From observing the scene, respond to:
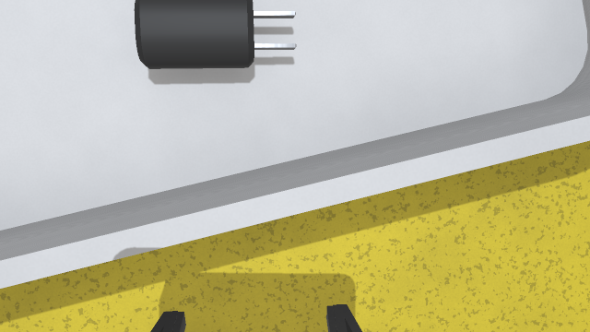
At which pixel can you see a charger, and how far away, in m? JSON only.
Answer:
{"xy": [200, 33], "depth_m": 0.186}

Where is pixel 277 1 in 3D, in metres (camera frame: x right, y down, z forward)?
(-0.008, -0.071, 0.215)

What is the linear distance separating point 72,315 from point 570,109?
0.214 meters

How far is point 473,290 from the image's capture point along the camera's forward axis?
23.8 cm

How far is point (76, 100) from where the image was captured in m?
0.208

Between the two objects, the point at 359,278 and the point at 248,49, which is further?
the point at 359,278

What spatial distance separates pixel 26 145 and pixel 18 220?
3.2 cm

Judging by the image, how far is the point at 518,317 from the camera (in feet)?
0.794

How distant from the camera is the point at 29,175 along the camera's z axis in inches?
8.21

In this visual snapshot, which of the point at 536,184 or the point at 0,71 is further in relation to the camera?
the point at 536,184

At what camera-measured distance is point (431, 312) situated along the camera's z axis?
237mm

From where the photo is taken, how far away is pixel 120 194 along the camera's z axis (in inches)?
8.40

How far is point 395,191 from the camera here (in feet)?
0.755

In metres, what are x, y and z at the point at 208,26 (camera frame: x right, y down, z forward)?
(-0.032, -0.052, 0.186)

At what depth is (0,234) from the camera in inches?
7.56

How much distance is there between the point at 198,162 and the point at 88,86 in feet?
0.181

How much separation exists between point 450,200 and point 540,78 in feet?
0.229

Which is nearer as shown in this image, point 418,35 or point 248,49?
point 248,49
